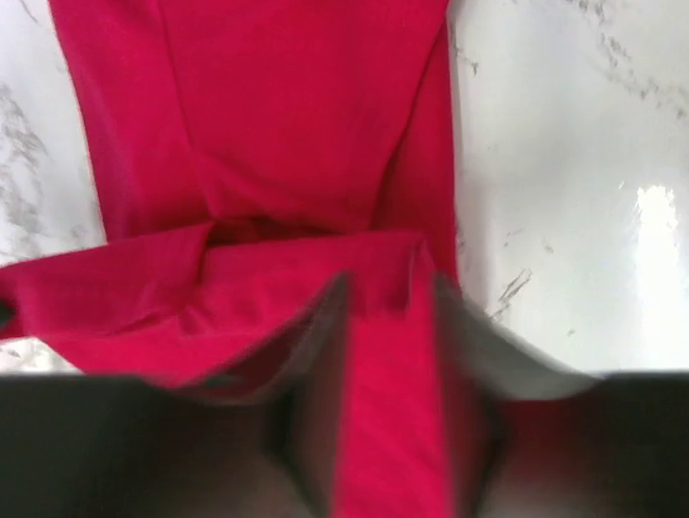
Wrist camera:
> Do I correct left or right to get aligned with the crimson cloth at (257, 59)?
left
> What is the forward (approach-axis) distance from the jaw tips to the crimson cloth, in centimetres?
11.0 cm
